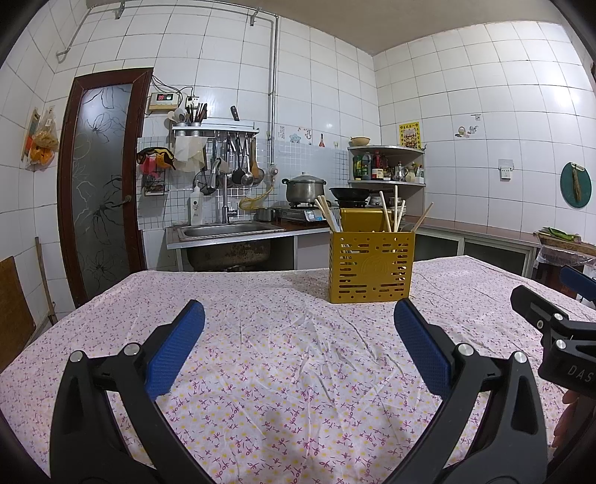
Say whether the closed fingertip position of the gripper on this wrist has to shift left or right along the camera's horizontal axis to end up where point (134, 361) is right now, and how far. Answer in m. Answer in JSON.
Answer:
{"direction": "left", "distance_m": 0.054}

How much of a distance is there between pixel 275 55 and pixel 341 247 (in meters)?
1.89

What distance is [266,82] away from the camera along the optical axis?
4.884 feet

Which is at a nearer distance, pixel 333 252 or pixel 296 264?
pixel 333 252

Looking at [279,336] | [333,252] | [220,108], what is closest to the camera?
[279,336]

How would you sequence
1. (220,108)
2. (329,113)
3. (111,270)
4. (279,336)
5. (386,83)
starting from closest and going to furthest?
(279,336)
(111,270)
(220,108)
(329,113)
(386,83)

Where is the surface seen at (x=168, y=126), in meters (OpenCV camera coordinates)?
(-0.829, -0.719, 1.185)

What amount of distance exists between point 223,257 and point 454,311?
958 mm

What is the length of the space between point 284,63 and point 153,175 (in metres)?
1.38

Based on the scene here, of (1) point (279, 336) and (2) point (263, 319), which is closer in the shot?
(1) point (279, 336)

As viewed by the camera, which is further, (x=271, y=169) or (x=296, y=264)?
(x=271, y=169)

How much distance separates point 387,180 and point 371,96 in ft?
3.48

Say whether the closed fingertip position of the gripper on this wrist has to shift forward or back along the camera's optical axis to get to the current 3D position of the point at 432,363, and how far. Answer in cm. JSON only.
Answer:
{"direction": "back", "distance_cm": 6.5}

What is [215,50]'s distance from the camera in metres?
1.21

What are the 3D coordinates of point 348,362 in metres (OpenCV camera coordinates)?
(0.060, 0.147, 0.238)

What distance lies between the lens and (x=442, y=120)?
1.61 m

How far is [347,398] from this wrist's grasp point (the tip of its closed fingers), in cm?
14.1

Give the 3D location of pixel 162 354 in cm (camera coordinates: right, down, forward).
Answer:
(-4.9, 4.2, 6.5)

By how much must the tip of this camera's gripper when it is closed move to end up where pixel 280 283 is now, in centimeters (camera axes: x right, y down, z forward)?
(-3.6, 6.3, 35.0)

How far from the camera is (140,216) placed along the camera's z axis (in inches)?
47.59

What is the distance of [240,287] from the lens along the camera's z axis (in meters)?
0.46

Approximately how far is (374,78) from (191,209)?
2.44m

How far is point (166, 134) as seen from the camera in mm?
1194

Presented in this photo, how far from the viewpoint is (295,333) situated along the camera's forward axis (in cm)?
30.4

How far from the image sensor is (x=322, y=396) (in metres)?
0.19

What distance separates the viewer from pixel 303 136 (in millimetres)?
1749

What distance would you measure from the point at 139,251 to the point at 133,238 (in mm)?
91
